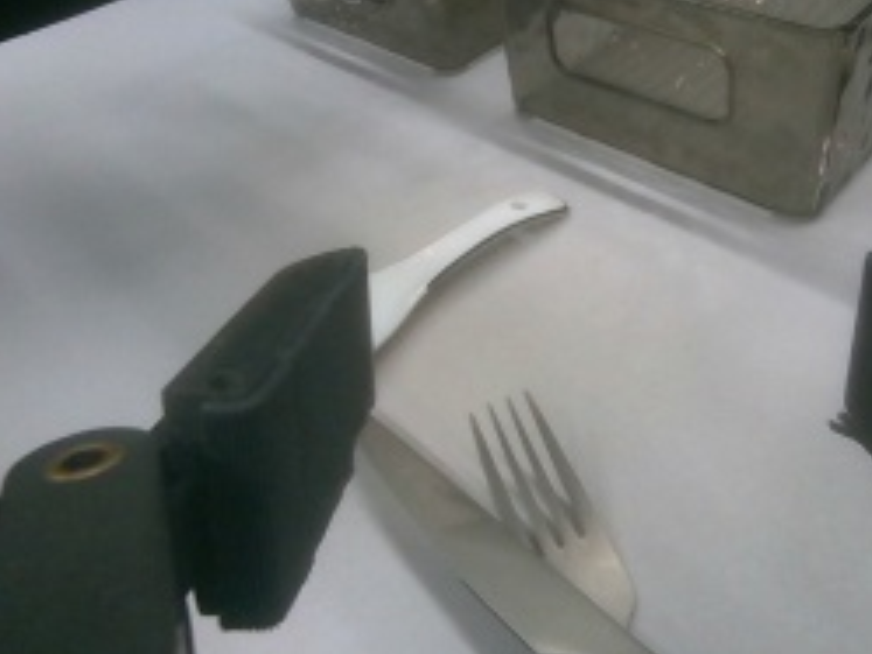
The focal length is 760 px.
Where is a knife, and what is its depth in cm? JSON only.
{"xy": [555, 620], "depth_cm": 17.0}
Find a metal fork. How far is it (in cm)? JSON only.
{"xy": [555, 526], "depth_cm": 19.9}
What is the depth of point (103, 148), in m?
0.37
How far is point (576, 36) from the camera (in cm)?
29.9
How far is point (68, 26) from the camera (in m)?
0.48
